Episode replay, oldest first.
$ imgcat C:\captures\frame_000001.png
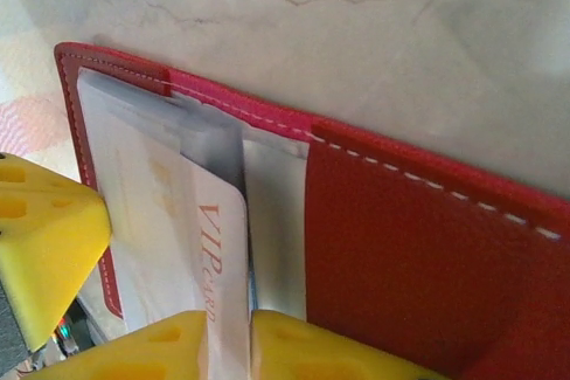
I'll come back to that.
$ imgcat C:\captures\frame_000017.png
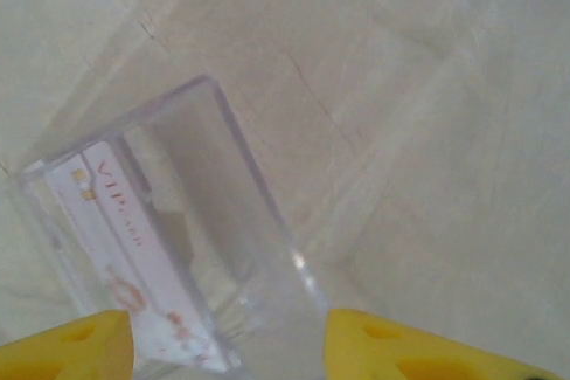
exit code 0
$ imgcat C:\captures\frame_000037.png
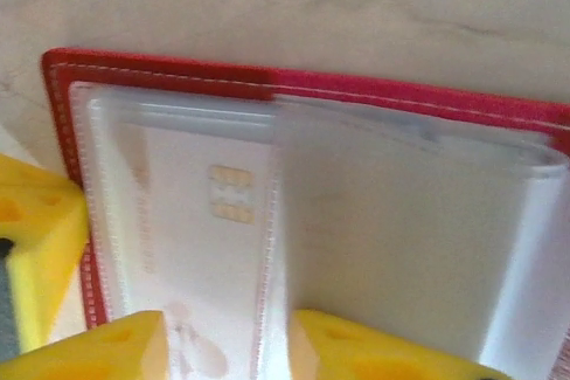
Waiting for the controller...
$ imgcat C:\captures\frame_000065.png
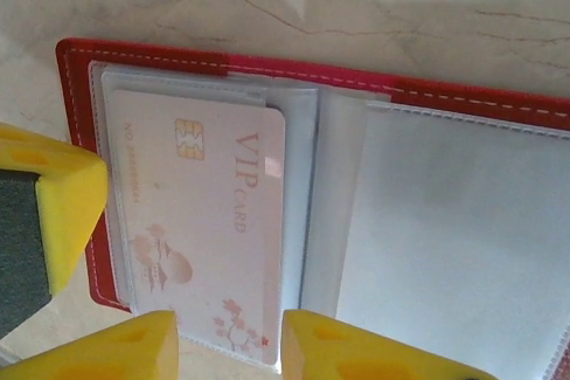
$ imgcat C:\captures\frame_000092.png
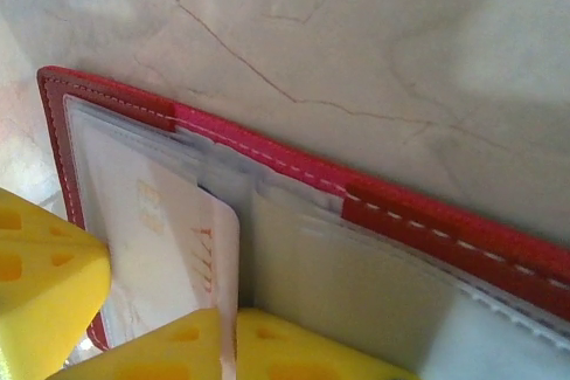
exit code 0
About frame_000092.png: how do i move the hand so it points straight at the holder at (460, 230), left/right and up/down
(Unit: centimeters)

2.7cm to the right; 4.1cm up

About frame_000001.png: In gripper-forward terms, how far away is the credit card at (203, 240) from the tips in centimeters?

0.7cm

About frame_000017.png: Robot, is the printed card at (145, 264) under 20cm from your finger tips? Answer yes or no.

Yes

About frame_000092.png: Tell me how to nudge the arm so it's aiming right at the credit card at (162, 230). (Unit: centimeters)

1.4cm to the left; 1.4cm up

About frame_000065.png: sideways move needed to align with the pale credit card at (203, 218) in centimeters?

0.7cm to the left

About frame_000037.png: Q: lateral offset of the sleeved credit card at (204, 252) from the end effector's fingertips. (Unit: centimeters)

0.5cm to the left

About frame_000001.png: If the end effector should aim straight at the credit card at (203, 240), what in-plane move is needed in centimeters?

0.5cm to the left; 1.8cm up

